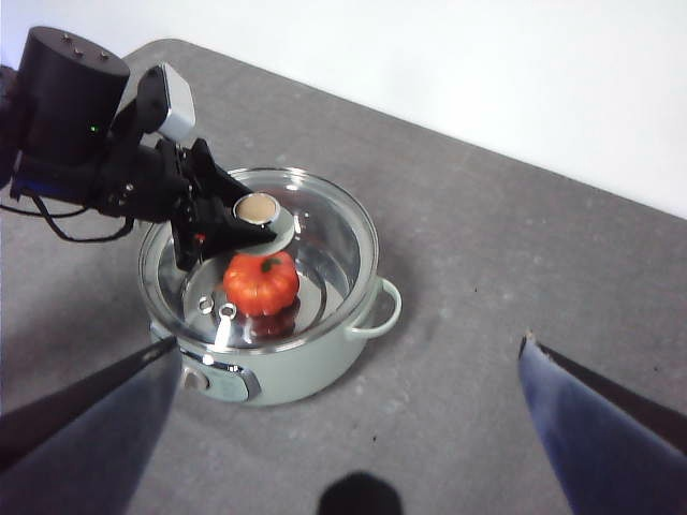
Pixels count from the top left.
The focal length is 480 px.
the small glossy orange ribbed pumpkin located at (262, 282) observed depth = 0.504 meters.
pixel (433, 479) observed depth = 0.490 meters.
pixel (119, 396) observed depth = 0.098 meters.
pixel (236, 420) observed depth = 0.519 meters.
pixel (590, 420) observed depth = 0.100 meters.
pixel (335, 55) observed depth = 0.844 meters.
